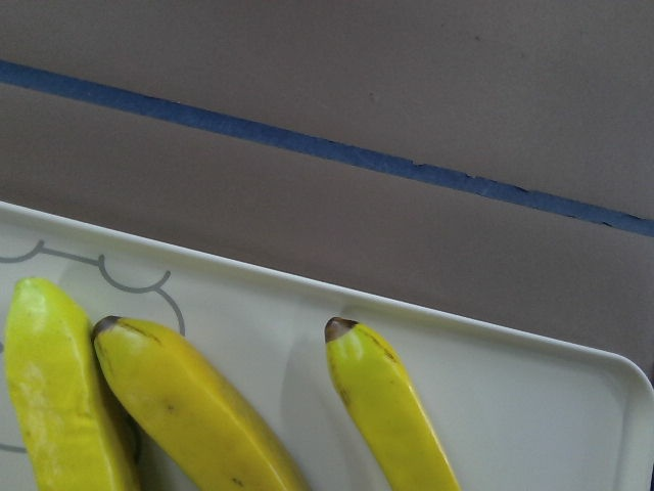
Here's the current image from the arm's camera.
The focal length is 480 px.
[INFO] the spot at (626, 63) camera range: 282 millimetres.
[INFO] farther of the spot at (637, 354) and the spot at (190, 52): The spot at (637, 354).
[INFO] the spot at (636, 380) camera depth: 255 millimetres.
[INFO] estimated 3D distance, the spot at (627, 212) to the spot at (514, 319): 97 millimetres.
[INFO] the spot at (627, 212) range from camera: 274 millimetres.
[INFO] estimated 3D distance, the spot at (637, 354) to the spot at (190, 52): 289 millimetres.
[INFO] camera range to the spot at (514, 319): 254 millimetres.
[INFO] the spot at (615, 421) depth: 258 millimetres.
